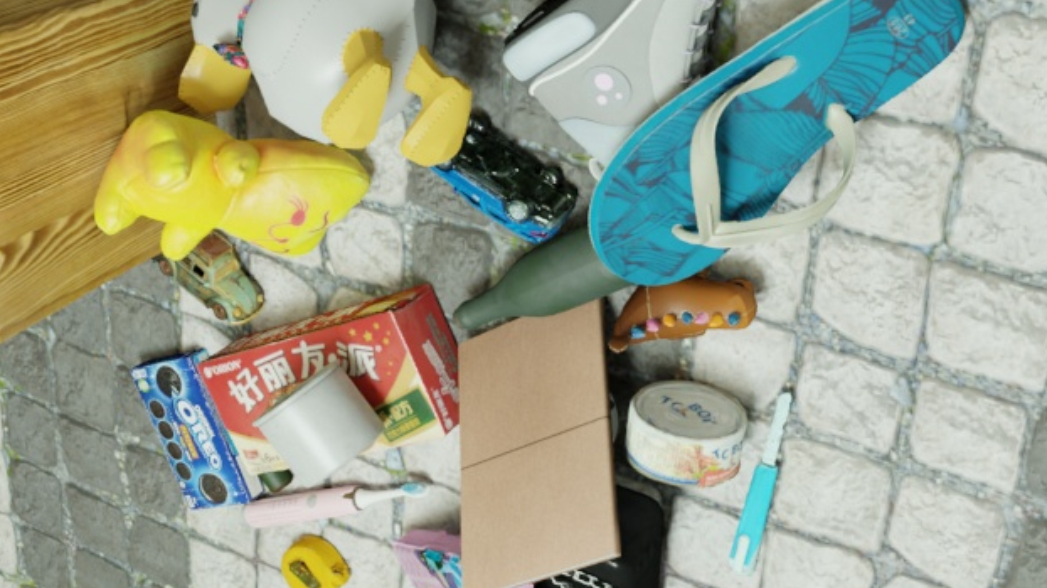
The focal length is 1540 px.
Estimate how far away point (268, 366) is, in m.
1.27
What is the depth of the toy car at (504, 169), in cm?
113.7
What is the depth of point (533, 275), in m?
1.13
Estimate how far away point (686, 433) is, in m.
1.10
